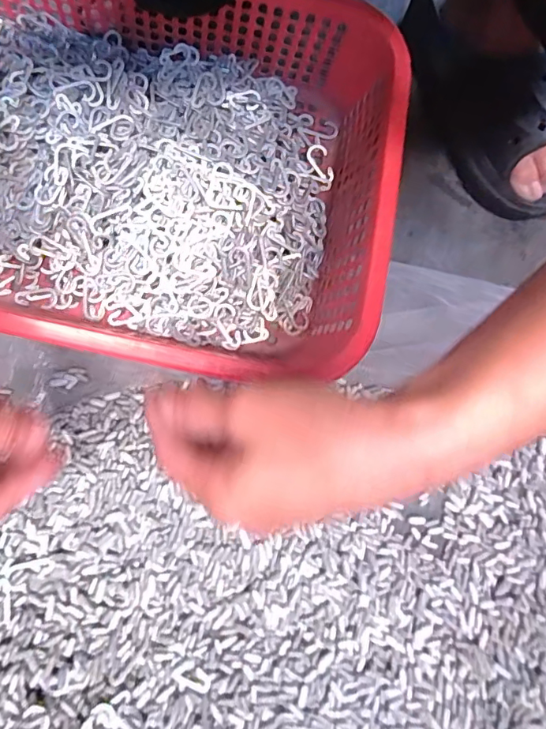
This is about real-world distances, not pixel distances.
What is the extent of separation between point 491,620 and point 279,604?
6.23 inches

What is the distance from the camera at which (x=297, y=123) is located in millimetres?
423

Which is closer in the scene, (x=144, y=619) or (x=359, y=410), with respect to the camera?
(x=359, y=410)

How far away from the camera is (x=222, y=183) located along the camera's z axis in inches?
14.85

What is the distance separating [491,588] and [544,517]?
0.070 m

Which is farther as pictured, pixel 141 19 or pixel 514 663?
pixel 514 663

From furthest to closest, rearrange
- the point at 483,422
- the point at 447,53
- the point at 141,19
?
1. the point at 447,53
2. the point at 141,19
3. the point at 483,422

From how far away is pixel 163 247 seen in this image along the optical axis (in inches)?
14.76

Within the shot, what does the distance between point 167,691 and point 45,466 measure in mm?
218

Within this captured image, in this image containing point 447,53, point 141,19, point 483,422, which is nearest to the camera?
point 483,422

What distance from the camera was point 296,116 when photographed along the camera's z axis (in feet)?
1.385

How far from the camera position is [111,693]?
372 mm

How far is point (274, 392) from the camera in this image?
0.676ft

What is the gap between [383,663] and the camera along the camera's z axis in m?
0.420

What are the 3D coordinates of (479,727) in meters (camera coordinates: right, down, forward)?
(0.139, 0.242, 0.432)

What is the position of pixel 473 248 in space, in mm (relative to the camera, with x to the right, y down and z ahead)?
(181, -114, 460)

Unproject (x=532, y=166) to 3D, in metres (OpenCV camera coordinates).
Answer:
(0.220, -0.176, 0.420)

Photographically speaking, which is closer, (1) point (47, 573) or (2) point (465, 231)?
(1) point (47, 573)

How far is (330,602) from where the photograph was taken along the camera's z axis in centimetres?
40.0

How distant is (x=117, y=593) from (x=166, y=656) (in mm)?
55

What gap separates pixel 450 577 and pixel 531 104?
380mm

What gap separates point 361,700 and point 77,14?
590 millimetres

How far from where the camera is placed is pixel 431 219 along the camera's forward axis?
45.3 cm
